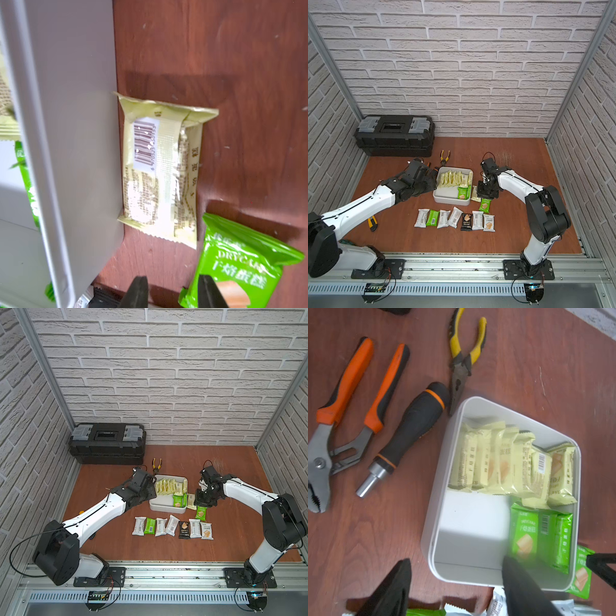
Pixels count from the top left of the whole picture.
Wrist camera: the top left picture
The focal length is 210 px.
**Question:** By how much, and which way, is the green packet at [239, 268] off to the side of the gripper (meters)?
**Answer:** The horizontal offset in the image from the tool tip to the green packet at [239, 268] is 0.034 meters right.

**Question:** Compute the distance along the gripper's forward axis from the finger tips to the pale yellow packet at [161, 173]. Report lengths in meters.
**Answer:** In the gripper's forward direction, the gap from the tips to the pale yellow packet at [161, 173] measures 0.033 meters.

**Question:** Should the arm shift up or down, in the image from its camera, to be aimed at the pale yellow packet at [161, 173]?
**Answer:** Seen from the hand camera, aiming at the pale yellow packet at [161, 173] calls for a shift up.

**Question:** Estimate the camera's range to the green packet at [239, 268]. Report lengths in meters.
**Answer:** The camera's distance to the green packet at [239, 268] comes out to 0.113 meters.

